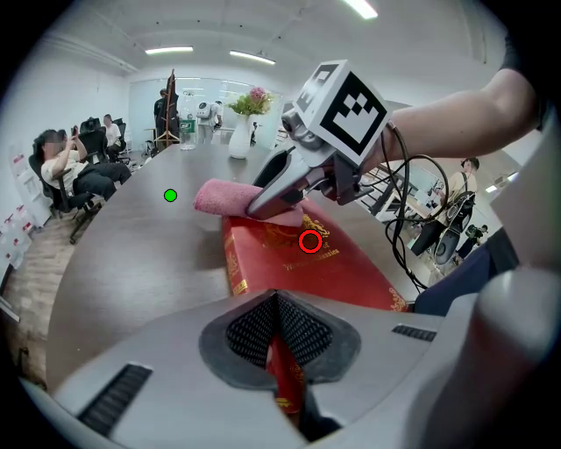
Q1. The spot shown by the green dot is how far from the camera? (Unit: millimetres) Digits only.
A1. 254

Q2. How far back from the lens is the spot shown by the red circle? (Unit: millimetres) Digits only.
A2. 173

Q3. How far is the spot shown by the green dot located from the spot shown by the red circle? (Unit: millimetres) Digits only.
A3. 315

